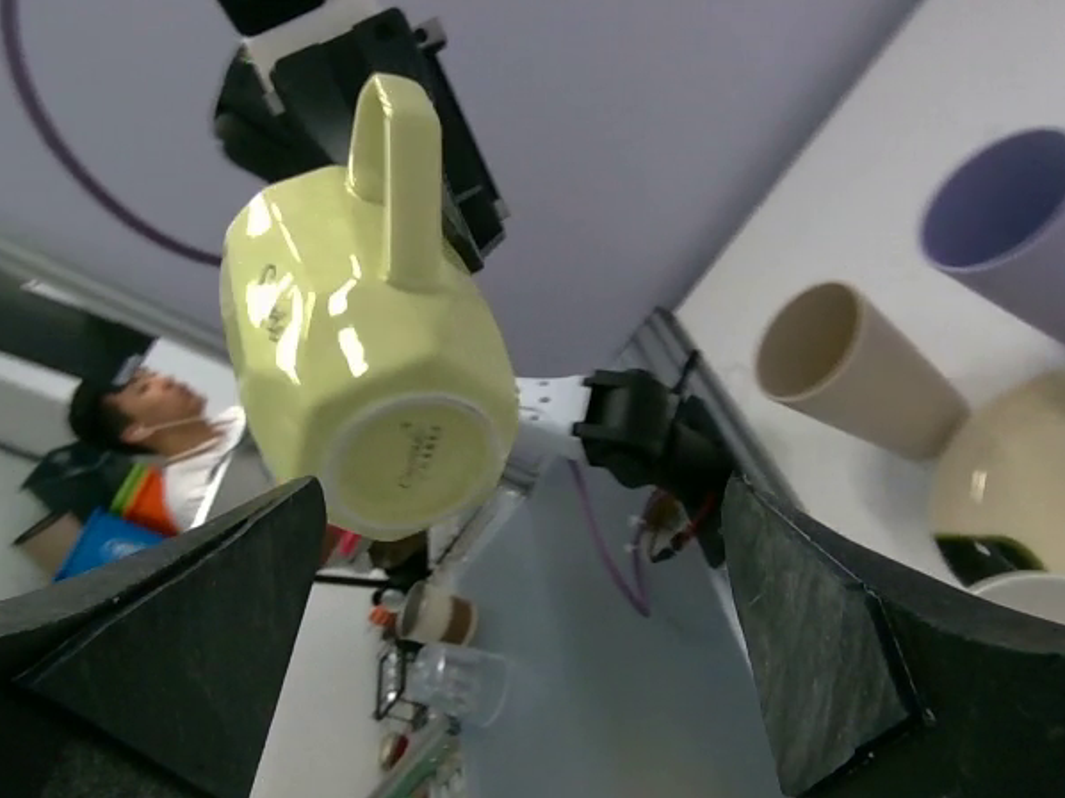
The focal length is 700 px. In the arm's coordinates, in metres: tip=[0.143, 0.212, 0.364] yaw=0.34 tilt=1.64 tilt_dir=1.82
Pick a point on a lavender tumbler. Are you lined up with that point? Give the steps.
Lavender tumbler: pixel (1014, 227)
Spot straight below the gripper: right of the image
Offset right in the image ≈ 0.084 m (measured parallel to the ground, though from here the point appears left of the landing spot)
Offset up in the image ≈ 0.268 m
Image right, in the arm's axes = (cos(yaw), sin(yaw)) = (cos(0.34), sin(0.34)) = (0.943, 0.333)
Image up, in the arm's axes = (-sin(yaw), cos(yaw)) = (-0.333, 0.943)
Move = offset right × image right + offset up × image up = 0.084 × (0.943, 0.333) + 0.268 × (-0.333, 0.943) = (-0.010, 0.281) m
Target = tip + move = (0.143, 0.212) + (-0.010, 0.281) = (0.133, 0.493) m
Length of the move = √((-0.010)² + 0.281²) = 0.281 m
Lined up (within 0.02 m)? 0.281 ≥ 0.02, so no
